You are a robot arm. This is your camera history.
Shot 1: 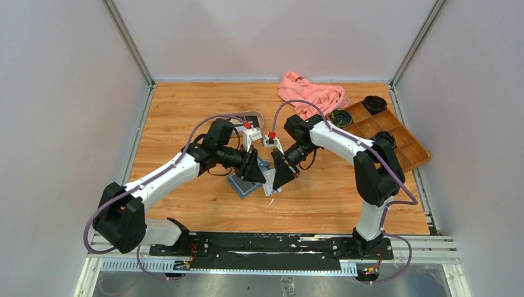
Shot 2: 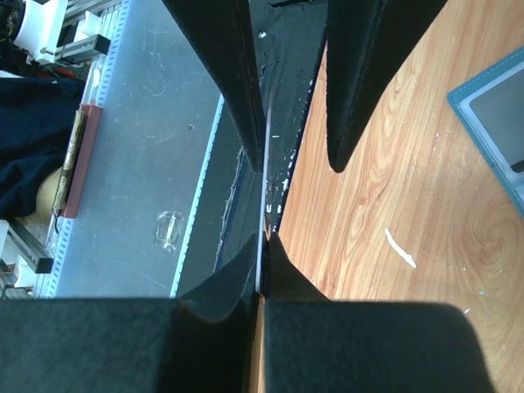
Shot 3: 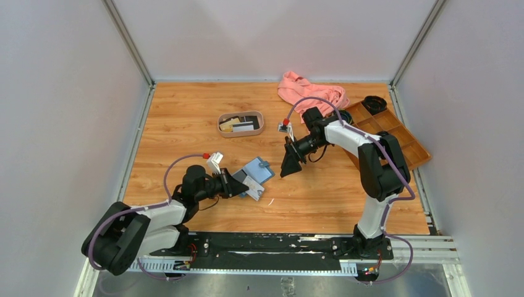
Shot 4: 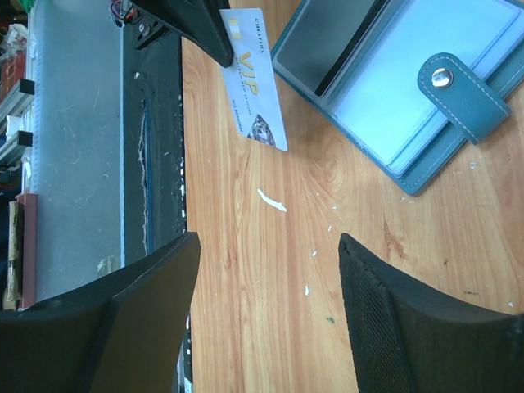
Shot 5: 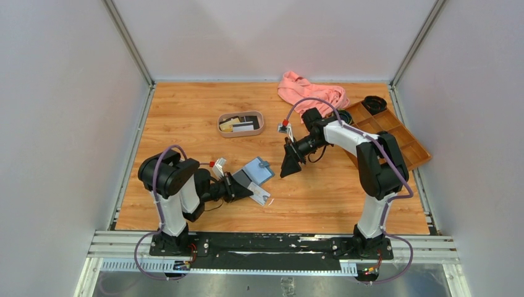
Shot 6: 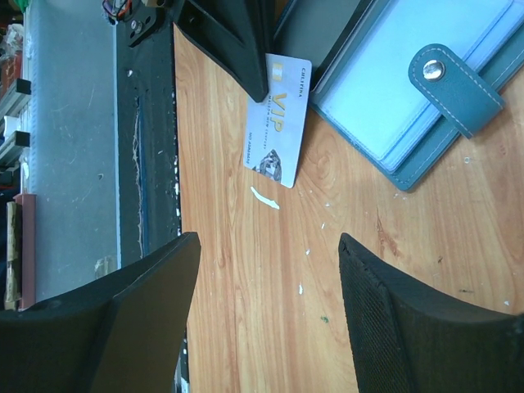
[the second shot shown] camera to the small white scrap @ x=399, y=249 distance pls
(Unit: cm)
24.1 cm
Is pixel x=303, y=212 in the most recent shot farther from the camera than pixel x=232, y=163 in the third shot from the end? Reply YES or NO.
NO
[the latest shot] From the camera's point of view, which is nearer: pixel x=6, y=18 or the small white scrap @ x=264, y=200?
The small white scrap @ x=264, y=200
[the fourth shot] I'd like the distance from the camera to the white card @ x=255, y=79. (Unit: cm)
21.3 cm
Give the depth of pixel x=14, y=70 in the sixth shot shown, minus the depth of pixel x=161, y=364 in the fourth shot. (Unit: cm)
301.0 cm
